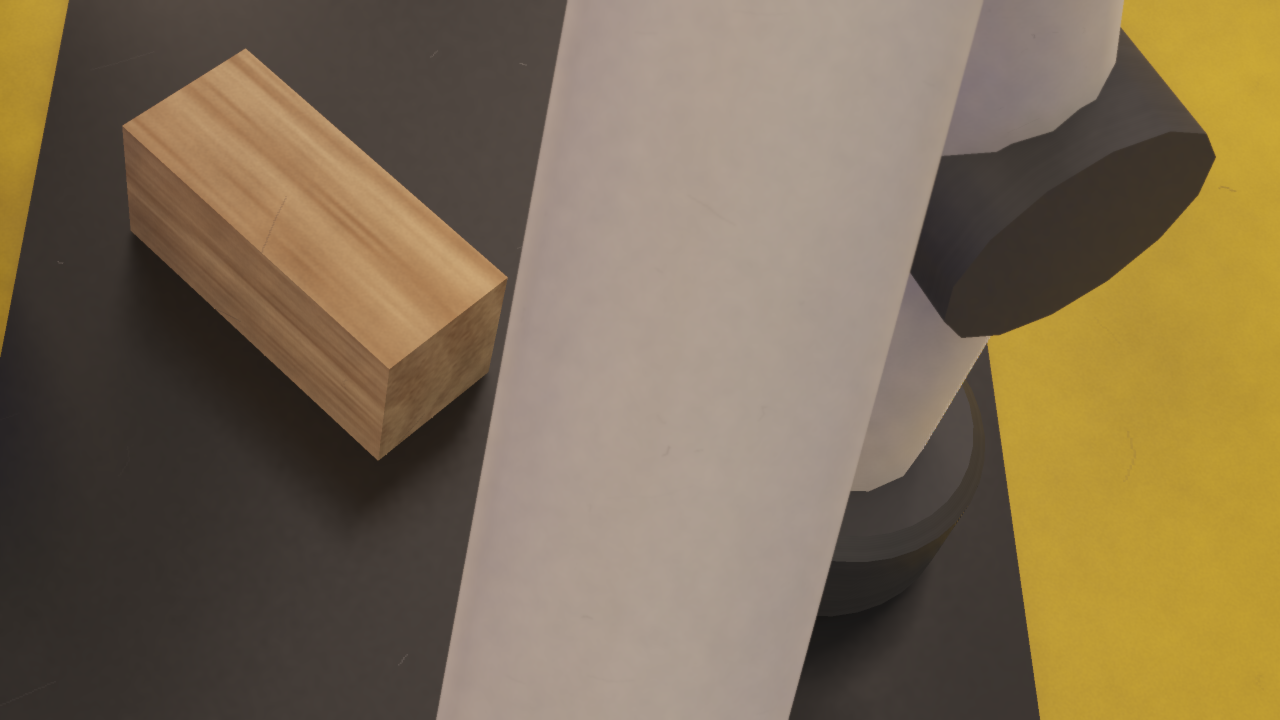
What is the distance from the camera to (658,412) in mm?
190

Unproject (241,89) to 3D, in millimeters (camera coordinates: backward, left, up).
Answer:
(-429, 90, 61)

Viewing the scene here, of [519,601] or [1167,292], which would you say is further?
[1167,292]

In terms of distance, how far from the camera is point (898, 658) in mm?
425

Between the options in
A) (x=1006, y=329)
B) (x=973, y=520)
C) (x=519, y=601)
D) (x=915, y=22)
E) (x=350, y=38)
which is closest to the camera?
(x=915, y=22)

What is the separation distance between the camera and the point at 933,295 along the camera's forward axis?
319mm

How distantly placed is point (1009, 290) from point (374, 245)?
150 millimetres

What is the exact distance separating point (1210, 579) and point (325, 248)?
0.726ft

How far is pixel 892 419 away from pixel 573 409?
0.640 ft

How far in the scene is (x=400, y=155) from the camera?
0.476m

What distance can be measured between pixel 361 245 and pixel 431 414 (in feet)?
0.150

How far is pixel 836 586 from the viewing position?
0.410 metres

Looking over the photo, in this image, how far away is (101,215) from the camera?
17.75 inches

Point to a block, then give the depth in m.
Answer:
(312, 251), 0.409 m

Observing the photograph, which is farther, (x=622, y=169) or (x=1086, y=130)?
(x=1086, y=130)

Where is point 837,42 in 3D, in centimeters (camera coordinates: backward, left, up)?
(-17.4, -1.8, 2.9)

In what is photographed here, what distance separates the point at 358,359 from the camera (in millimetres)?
404

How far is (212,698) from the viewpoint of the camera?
0.392 metres
